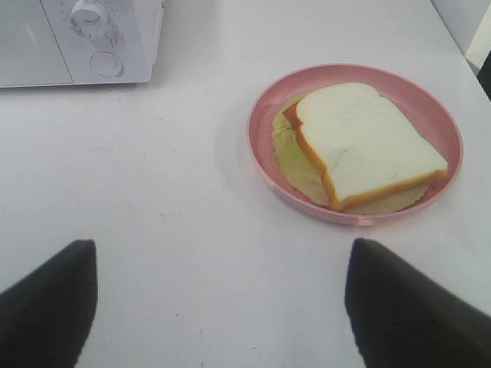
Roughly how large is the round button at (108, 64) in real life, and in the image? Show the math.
Actual span ≈ 3.5 cm
Edge pixels: (90, 64), (121, 64)
Span in the image = 121 - 90 = 31 px
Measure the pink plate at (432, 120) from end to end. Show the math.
Actual span ≈ 20.1 cm
Edge pixels: (250, 144), (461, 144)
Span in the image = 461 - 250 = 211 px
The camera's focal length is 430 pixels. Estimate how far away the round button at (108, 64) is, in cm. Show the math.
Depth = focal length × actual span / span in the image = 430 × 3.5 / 31 = 48.5 cm
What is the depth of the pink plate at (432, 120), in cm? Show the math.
Depth = focal length × actual span / span in the image = 430 × 20.1 / 211 = 41.0 cm
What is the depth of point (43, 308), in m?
0.09
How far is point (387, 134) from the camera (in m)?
0.40
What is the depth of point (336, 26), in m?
0.60
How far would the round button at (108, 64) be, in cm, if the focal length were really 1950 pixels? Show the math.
Depth = focal length × actual span / span in the image = 1950 × 3.5 / 31 = 220.2 cm
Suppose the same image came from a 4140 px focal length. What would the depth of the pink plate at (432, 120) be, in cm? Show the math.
Depth = focal length × actual span / span in the image = 4140 × 20.1 / 211 = 394.4 cm
